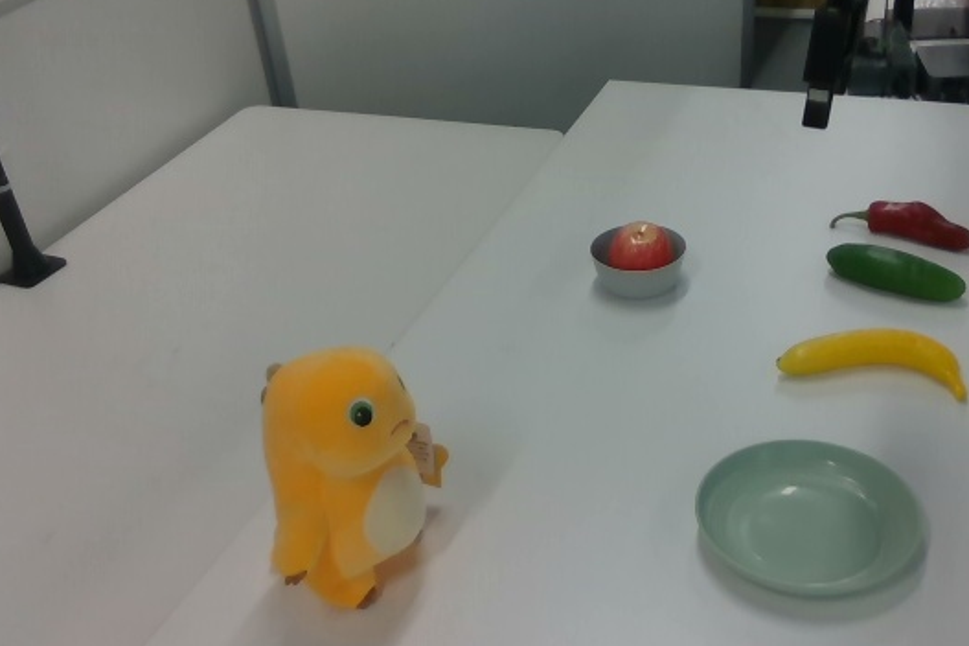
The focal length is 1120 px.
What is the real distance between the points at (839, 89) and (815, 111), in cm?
9.9
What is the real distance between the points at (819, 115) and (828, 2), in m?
0.091
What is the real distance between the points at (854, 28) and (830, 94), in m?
0.056
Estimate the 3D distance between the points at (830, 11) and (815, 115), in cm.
9.0
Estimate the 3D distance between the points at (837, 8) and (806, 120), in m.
0.094
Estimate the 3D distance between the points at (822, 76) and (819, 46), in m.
0.024
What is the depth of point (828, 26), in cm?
90.4
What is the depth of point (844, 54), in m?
0.937
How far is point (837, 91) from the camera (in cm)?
104.0
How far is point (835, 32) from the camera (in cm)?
90.4
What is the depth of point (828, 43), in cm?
90.9
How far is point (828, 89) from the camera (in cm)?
94.7
